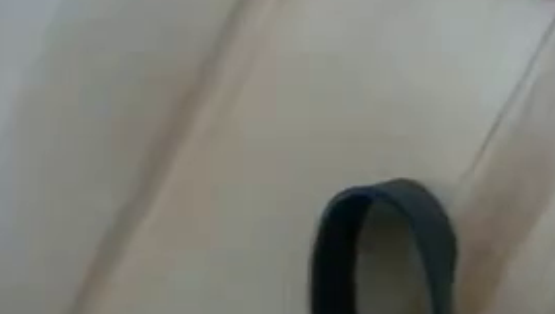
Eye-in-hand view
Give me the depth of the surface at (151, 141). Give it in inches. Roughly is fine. 5 inches
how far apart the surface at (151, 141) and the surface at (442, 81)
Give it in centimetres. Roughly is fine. 6 centimetres
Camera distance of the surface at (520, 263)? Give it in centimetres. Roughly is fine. 13 centimetres
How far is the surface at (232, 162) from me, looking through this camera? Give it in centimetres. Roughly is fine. 14 centimetres
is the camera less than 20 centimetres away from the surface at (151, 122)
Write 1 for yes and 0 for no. 1
